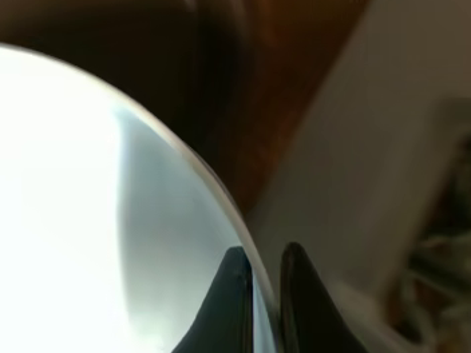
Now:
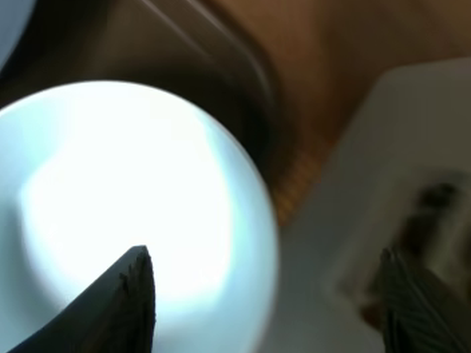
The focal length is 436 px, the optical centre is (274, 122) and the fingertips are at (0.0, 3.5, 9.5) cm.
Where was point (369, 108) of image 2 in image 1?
[373, 24]
